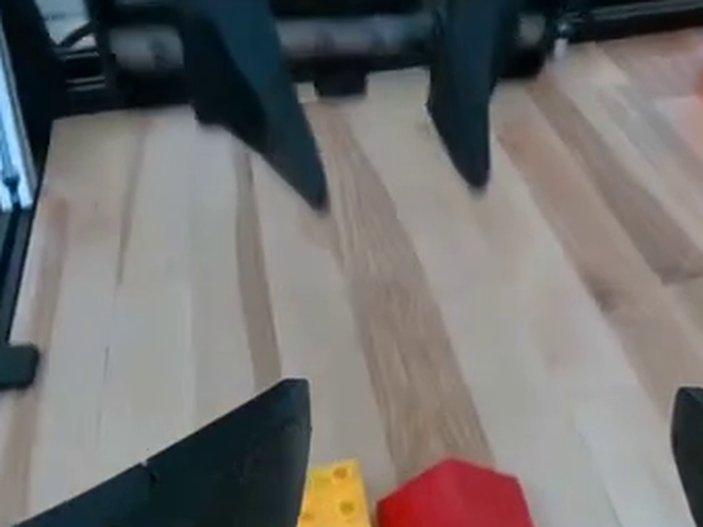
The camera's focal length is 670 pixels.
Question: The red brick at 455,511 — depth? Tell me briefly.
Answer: 25.3 cm.

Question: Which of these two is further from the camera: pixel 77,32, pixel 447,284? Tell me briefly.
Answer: Pixel 77,32, it's more distant.

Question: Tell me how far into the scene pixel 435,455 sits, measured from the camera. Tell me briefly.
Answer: Estimated at 30.9 cm.

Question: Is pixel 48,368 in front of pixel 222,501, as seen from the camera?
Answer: No

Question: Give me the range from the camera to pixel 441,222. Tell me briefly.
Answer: 42.8 cm.

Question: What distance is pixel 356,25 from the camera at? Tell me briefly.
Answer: I'd say 26.0 cm.

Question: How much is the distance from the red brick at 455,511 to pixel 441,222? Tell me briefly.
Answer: About 21.4 cm apart.

